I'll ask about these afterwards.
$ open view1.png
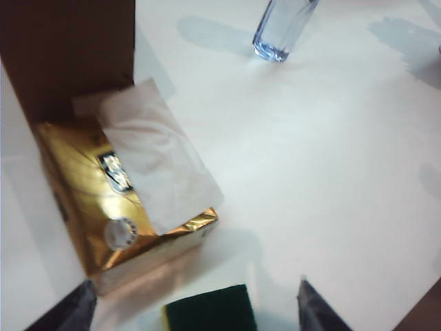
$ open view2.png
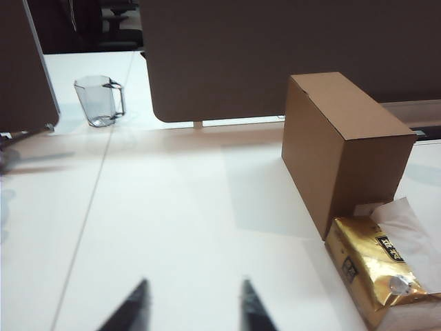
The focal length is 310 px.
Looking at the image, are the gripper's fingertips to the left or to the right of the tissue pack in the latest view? Left.
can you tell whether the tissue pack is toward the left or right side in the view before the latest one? Left.
